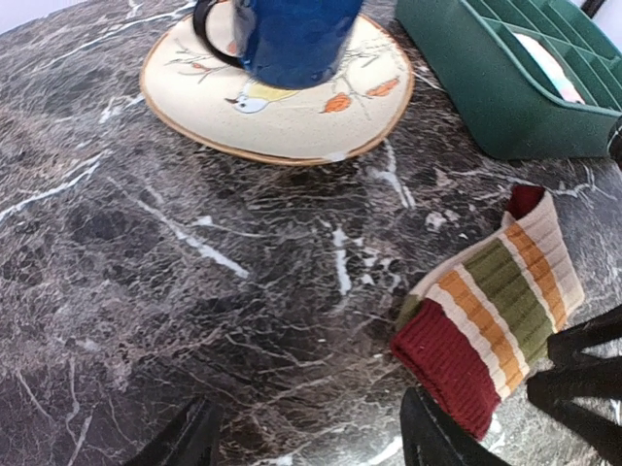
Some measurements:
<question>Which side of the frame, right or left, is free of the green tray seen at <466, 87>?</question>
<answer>left</answer>
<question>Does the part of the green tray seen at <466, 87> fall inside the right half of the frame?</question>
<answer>yes</answer>
